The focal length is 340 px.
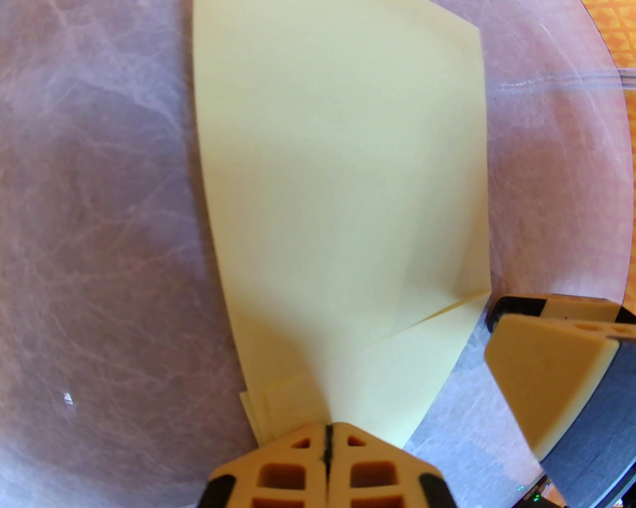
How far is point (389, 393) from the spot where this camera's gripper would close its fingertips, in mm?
30

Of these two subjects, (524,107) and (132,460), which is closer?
(132,460)

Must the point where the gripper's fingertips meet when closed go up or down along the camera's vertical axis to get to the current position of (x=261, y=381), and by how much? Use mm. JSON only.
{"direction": "up", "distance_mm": 17}

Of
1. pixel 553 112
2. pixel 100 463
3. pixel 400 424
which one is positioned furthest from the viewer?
pixel 553 112

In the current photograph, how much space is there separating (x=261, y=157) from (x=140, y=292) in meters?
0.039

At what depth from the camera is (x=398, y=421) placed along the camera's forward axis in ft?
0.348

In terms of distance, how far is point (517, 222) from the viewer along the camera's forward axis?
4.86 inches

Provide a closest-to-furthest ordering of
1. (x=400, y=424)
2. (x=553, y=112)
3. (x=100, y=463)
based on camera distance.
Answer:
(x=100, y=463) → (x=400, y=424) → (x=553, y=112)

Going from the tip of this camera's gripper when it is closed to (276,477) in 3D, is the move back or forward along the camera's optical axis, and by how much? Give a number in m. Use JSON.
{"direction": "back", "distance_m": 0.021}

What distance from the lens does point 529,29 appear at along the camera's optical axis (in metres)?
0.119

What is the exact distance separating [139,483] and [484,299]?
13.5cm

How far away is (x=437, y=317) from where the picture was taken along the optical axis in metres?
0.105

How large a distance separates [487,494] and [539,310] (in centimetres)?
20.0

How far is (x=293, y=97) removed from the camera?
70 mm

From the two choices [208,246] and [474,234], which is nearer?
[208,246]

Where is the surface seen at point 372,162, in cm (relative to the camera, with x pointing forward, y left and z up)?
(8.2, -1.4, 2.7)

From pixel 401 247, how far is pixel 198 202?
2.16 inches

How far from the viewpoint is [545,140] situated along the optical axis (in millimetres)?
131

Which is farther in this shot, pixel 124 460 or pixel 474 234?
pixel 474 234

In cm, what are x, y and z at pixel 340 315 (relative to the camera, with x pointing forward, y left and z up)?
(8.5, -0.6, -1.2)

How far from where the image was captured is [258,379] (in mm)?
78

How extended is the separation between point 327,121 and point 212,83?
1.14 inches

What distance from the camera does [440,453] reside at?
5.15 inches

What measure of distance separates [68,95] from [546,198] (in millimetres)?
192

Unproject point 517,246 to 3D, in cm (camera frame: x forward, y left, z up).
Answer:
(12.6, -8.8, 0.9)

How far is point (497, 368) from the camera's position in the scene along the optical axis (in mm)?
80

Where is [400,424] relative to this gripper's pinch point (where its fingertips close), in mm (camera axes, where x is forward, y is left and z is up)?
(16, -35, -11)
